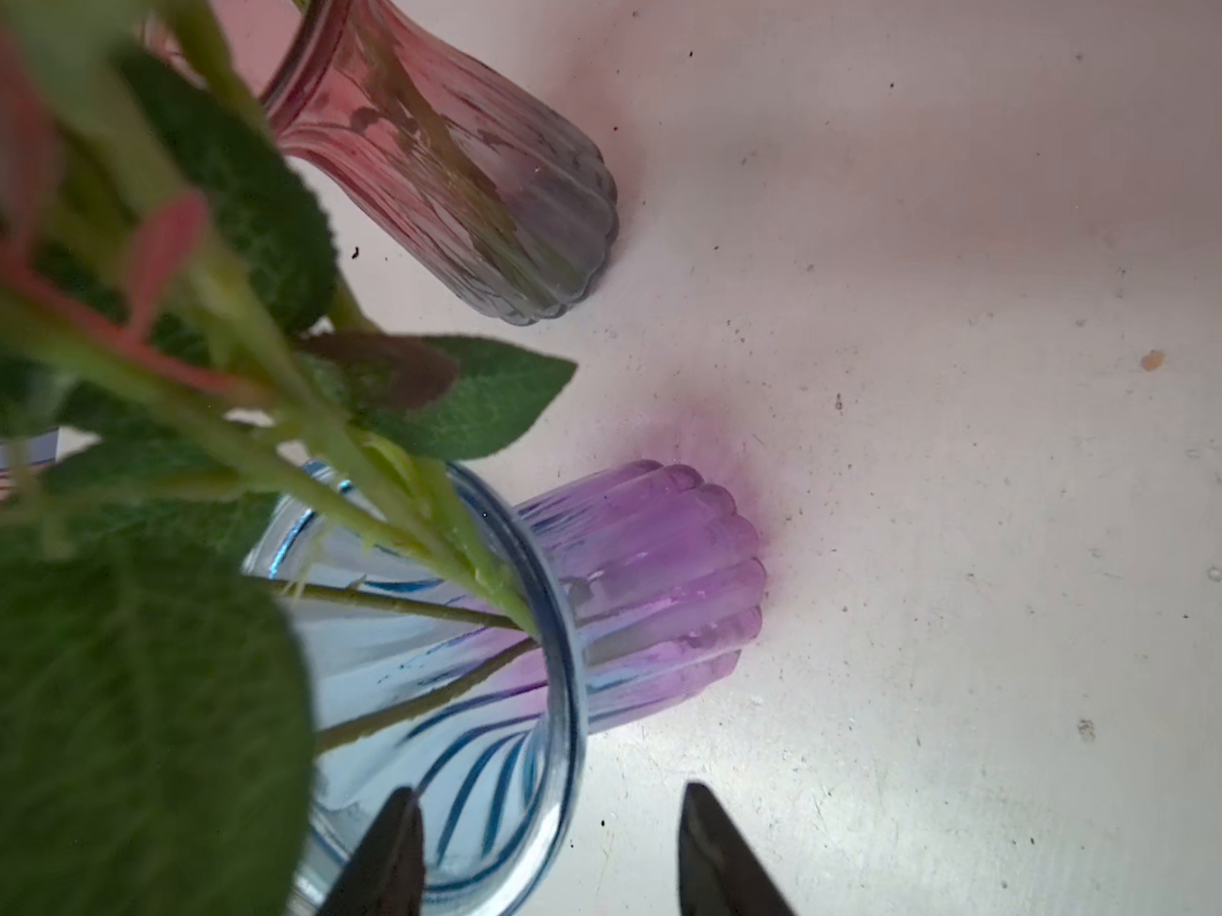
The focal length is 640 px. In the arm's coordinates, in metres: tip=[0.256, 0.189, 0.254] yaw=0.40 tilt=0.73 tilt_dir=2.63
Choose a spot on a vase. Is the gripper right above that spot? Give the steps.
Vase: at (469, 169)
Where the gripper would land: (773, 611)
Offset right in the image ≈ -0.091 m
Offset up in the image ≈ 0.172 m
Image right, in the arm's axes = (cos(yaw), sin(yaw)) = (cos(0.40), sin(0.40)) = (0.921, 0.389)
Image up, in the arm's axes = (-sin(yaw), cos(yaw)) = (-0.389, 0.921)
Move = offset right * image right + offset up * image up = -0.091 * (0.921, 0.389) + 0.172 * (-0.389, 0.921) = (-0.151, 0.123) m
New position = tip + move = (0.256, 0.189) + (-0.151, 0.123) = (0.105, 0.312) m
Distance to move = sqrt((-0.151)^2 + 0.123^2) = 0.195 m
Lined up (within 0.02 m)? 0.195 >= 0.02, so no
